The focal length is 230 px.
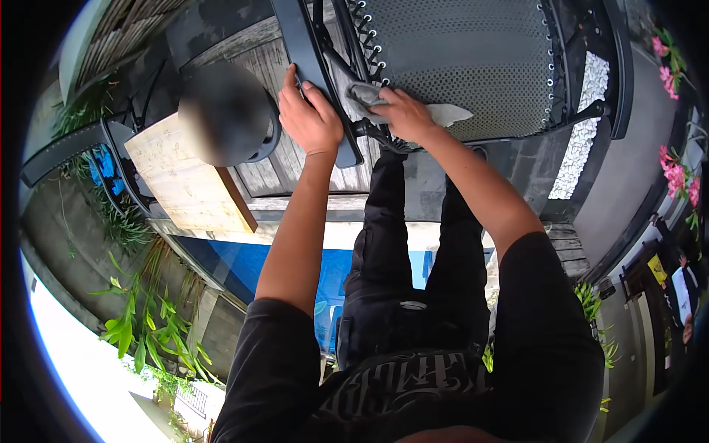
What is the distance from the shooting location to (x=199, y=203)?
2.202ft

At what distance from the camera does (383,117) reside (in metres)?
0.432

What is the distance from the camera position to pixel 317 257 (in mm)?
308

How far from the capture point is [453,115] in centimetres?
48.0

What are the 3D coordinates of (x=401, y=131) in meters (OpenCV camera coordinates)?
(0.064, -0.156, 0.421)

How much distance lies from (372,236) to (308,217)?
0.370 m

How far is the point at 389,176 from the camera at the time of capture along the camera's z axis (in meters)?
0.780

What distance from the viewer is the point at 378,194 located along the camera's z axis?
0.742 metres

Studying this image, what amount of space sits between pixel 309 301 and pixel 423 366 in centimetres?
16.7

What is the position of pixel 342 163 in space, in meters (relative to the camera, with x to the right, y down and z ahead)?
(-0.049, -0.089, 0.411)

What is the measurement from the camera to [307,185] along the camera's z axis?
31.2 cm

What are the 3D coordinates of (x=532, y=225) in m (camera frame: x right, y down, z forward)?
(0.213, 0.017, 0.238)

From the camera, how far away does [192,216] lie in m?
0.744

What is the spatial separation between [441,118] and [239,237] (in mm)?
1877

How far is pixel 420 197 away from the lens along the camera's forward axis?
118.3 centimetres
